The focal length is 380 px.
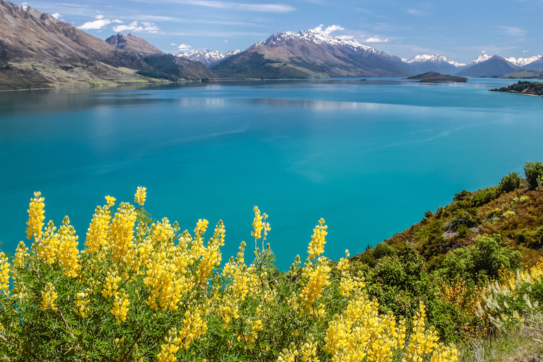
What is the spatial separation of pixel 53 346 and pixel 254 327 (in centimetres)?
188

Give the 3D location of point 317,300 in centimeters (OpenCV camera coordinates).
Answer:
(57, 152, 469)

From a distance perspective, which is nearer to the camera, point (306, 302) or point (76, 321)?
point (76, 321)

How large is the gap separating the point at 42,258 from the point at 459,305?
536 inches

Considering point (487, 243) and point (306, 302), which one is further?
point (487, 243)

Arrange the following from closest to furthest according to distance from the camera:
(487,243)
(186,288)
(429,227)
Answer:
(186,288) → (487,243) → (429,227)

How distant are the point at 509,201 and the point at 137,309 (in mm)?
33349

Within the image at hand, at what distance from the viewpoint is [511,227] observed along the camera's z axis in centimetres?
2485

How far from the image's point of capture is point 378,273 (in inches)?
628

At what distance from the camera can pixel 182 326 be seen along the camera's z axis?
3506 millimetres

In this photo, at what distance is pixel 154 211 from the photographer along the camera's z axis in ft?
108

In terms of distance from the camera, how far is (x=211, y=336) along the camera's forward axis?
3.98m

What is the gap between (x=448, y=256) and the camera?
67.4 feet

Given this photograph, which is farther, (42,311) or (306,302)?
(306,302)

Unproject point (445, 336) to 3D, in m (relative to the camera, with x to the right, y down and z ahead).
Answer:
(4.33, 3.92, 9.32)

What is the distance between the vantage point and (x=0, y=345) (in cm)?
349

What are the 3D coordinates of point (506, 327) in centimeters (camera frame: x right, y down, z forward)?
(549, 346, 879)

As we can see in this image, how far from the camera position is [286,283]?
206 inches

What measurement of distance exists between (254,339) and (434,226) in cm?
2801

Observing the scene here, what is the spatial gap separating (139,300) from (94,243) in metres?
1.15

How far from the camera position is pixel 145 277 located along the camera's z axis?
3941 mm

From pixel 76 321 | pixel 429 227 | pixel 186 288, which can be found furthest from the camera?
pixel 429 227

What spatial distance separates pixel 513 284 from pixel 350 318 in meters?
9.81
